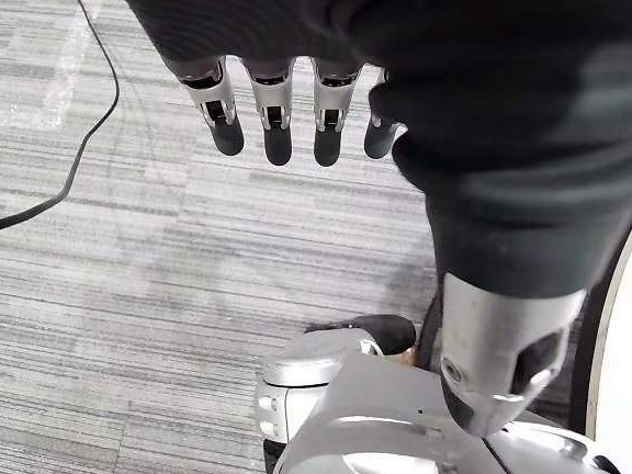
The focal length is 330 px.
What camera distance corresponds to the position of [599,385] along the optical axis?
0.223 metres

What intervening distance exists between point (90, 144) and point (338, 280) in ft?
1.854

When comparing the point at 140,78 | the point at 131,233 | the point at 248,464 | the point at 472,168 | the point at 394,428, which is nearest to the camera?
the point at 472,168

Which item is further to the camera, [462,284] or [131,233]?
[131,233]

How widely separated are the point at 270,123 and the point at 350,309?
1.477 feet

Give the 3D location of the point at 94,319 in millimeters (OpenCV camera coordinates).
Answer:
(-398, 149, 593)

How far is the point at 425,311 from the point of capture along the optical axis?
0.572 meters

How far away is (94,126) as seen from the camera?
0.672 meters

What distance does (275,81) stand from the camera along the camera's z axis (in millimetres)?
140

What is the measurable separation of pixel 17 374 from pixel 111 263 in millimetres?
248

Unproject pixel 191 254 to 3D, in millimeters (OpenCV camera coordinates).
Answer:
(-230, 32, 610)

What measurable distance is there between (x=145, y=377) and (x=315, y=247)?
1.218 feet

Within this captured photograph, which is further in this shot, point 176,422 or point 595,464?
point 176,422

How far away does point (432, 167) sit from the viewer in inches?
2.38

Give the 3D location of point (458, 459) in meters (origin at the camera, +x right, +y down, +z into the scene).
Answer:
(0.053, 0.083, 0.123)

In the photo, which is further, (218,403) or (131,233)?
(131,233)

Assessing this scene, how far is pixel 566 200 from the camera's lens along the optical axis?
0.171ft

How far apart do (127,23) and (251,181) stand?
469 mm

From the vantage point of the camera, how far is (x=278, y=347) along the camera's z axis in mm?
566

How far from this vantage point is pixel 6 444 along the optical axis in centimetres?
55.3

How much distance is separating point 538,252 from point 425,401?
141 millimetres

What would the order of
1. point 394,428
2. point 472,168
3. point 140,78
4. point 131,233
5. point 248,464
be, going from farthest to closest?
point 140,78 → point 131,233 → point 248,464 → point 394,428 → point 472,168

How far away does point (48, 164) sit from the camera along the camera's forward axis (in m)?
0.658
